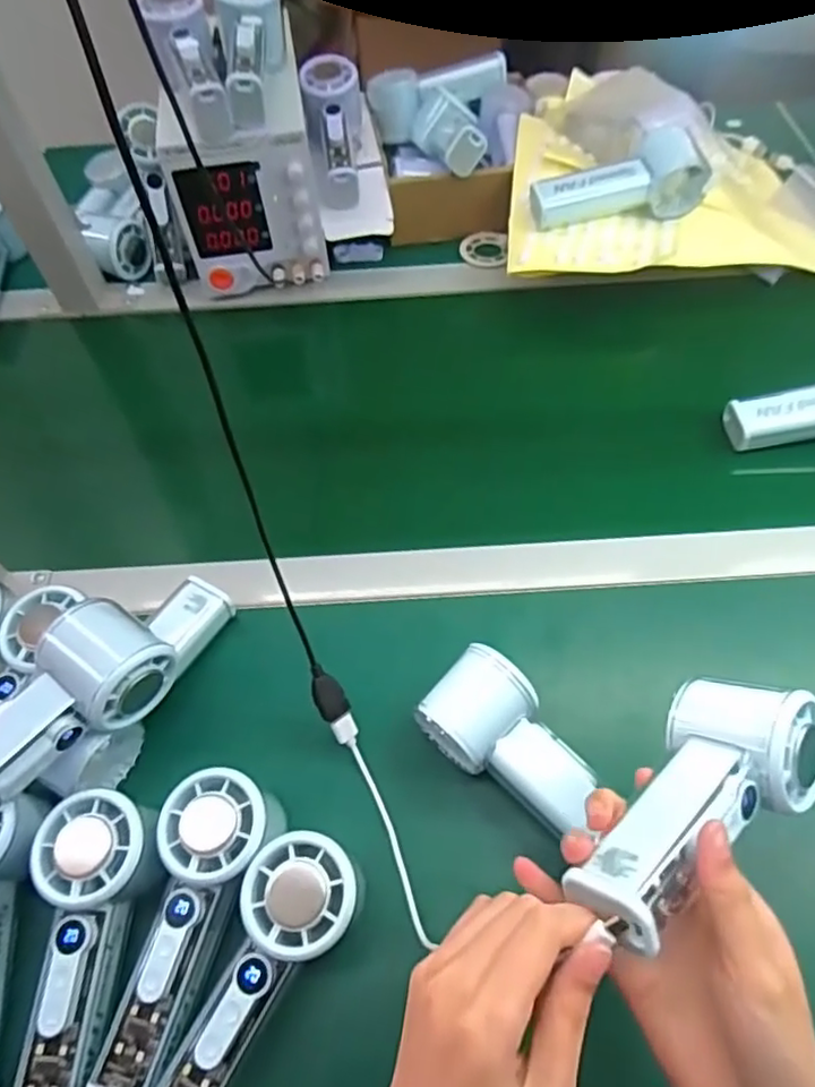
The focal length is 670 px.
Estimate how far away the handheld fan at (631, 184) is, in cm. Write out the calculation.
Endpoints: (539, 229), (703, 153)
Actual size ≈ 16.3 cm
Apparent size = √((703 − 539)² + (229 − 153)²) = 181 px
Distance = focal length × actual size ÷ apparent size = 670 × 16.3 ÷ 181 = 60.3 cm
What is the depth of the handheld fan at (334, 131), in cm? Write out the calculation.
Endpoints: (324, 53), (349, 208)
Actual size ≈ 15.3 cm
Apparent size = √((349 − 324)² + (208 − 53)²) = 157 px
Distance = focal length × actual size ÷ apparent size = 670 × 15.3 ÷ 157 = 65.3 cm
